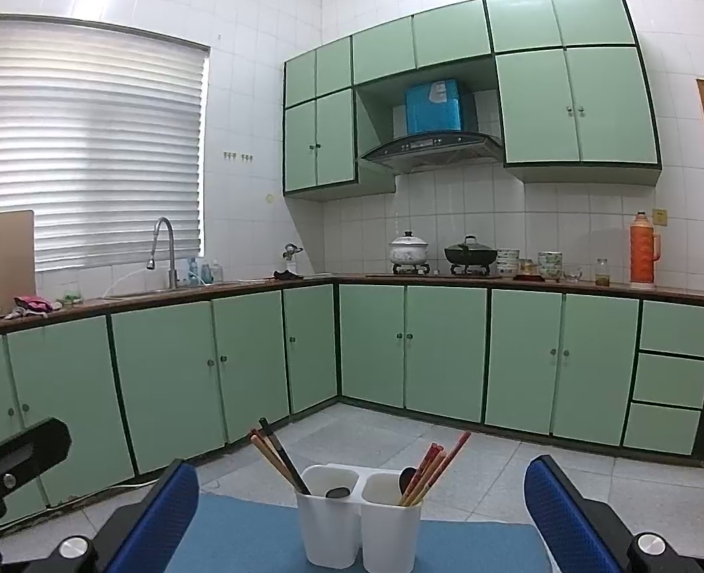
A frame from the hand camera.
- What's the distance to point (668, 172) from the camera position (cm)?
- 170.3cm
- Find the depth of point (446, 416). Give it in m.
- 2.071m
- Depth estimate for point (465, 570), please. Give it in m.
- 0.410m
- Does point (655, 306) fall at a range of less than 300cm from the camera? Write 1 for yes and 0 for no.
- 1
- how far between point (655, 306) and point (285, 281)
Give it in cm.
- 183.0cm
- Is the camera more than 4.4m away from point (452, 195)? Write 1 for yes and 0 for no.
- 0
